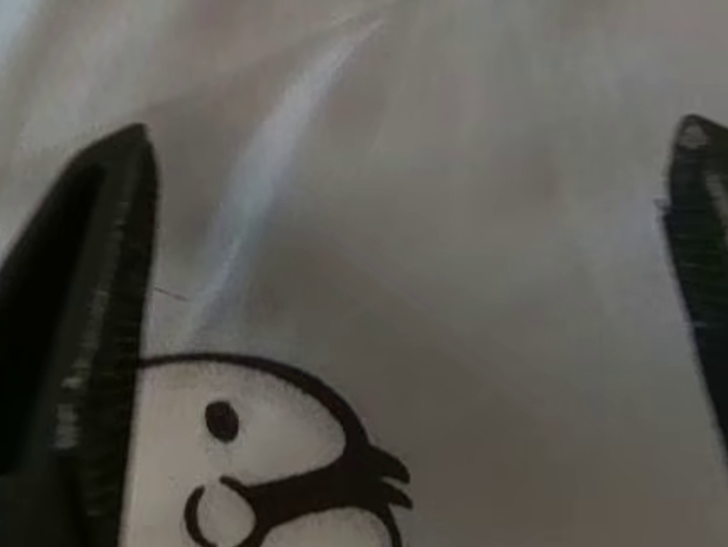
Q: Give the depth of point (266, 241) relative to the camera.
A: Roughly 5.6 inches.
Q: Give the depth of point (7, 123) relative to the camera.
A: Roughly 5.6 inches.
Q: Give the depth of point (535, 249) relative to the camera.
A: Roughly 5.7 inches.
